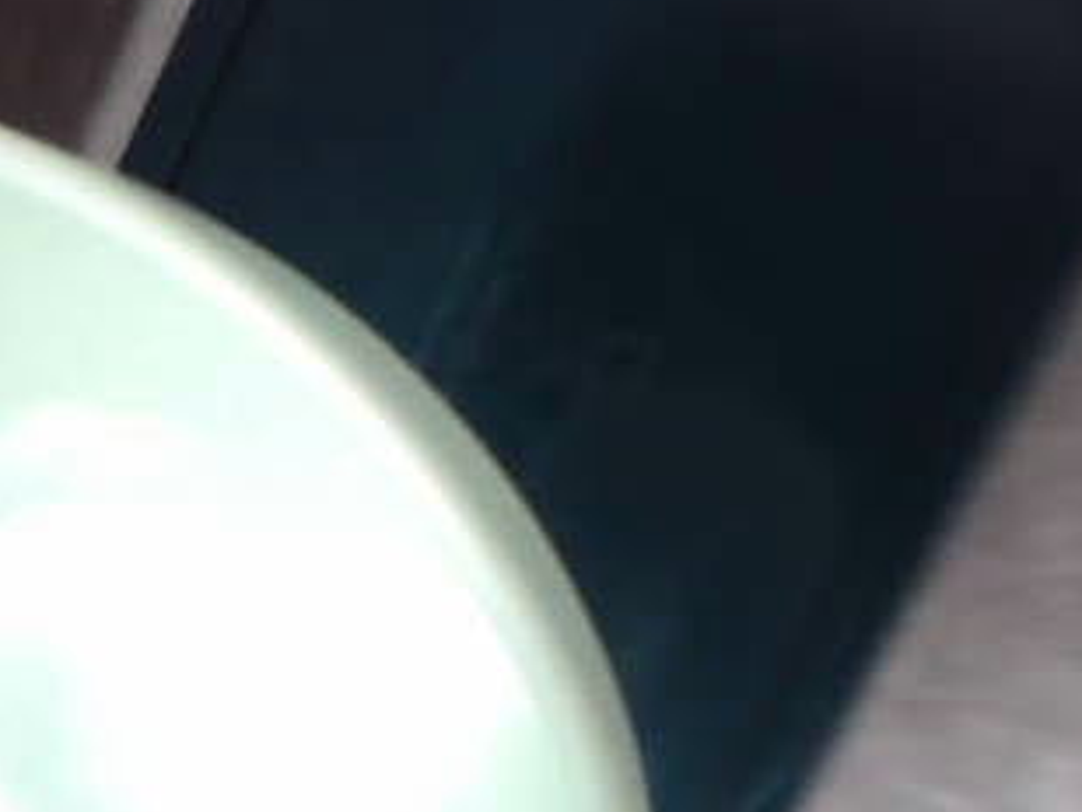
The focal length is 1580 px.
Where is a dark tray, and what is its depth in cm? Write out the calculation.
Location: (705, 106)
Endpoints: (188, 29), (985, 439)
Size in the image = √((985 − 188)² + (439 − 29)²) = 896 px
True size ≈ 15.8 cm
Depth = focal length × true size ÷ size in the image = 1580 × 15.8 ÷ 896 = 27.9 cm
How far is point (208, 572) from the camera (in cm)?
15.8
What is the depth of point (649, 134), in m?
0.270
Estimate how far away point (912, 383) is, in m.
0.264
